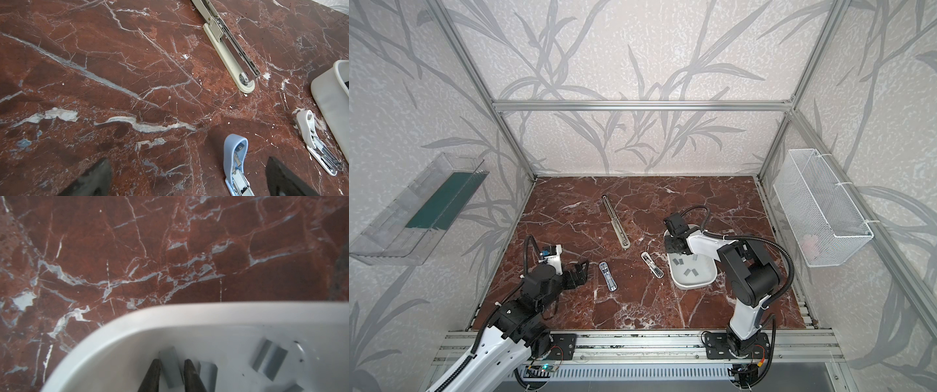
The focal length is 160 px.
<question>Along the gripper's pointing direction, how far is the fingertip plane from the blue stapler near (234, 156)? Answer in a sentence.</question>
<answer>The approach depth from the fingertips to the blue stapler near (234, 156) is about 6.5 centimetres.</answer>
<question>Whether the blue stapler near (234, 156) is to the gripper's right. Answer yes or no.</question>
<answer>Yes</answer>
